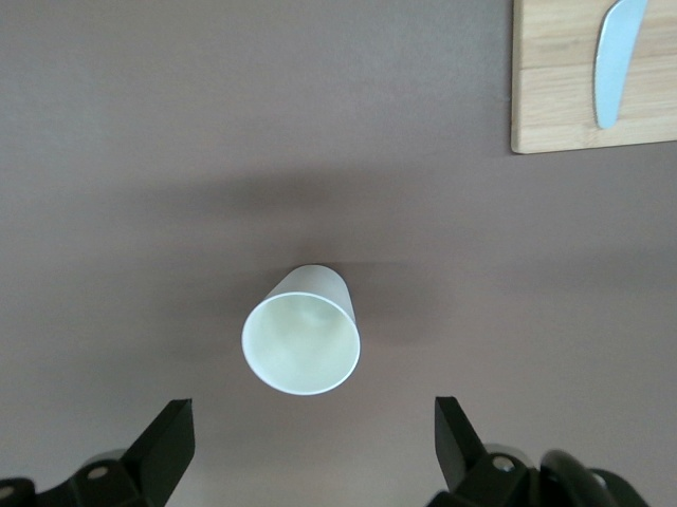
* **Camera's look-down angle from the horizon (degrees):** 72
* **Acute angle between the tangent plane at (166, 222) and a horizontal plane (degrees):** 0
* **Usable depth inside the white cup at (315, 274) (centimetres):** 7.2
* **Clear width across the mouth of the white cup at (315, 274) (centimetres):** 7.0
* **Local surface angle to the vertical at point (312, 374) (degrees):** 20
